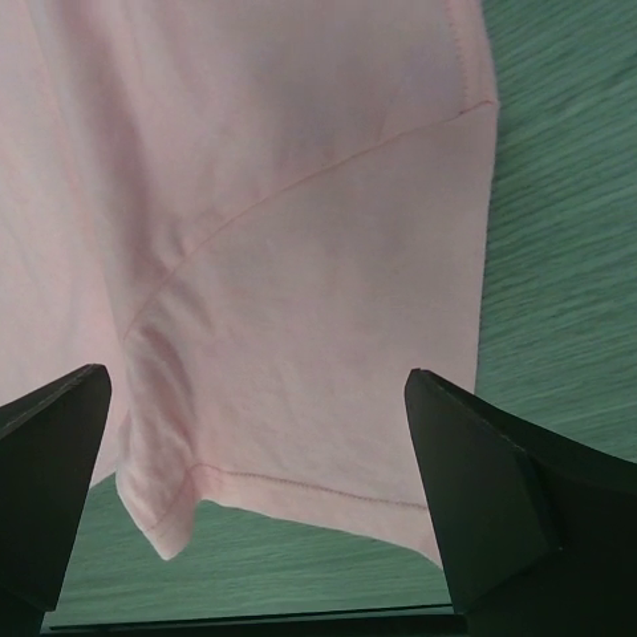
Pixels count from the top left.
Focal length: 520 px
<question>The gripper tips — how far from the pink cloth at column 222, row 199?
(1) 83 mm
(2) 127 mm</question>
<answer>(1)</answer>
